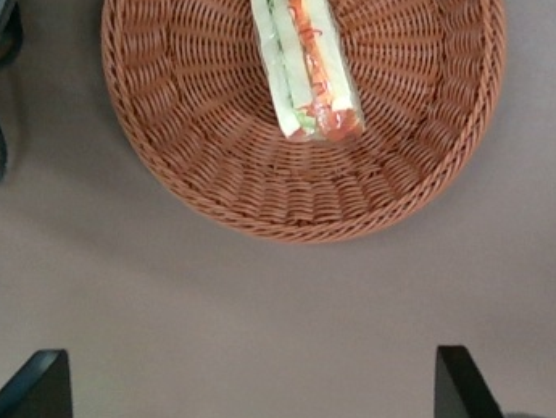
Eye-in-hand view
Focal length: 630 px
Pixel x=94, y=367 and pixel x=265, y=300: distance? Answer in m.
0.181 m.

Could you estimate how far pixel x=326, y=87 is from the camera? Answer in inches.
15.3 in.

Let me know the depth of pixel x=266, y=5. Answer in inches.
17.0 in.

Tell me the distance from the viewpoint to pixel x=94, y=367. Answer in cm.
62.8 cm.

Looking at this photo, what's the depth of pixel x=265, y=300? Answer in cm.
58.5 cm.

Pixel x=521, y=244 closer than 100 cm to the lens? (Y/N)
Y.

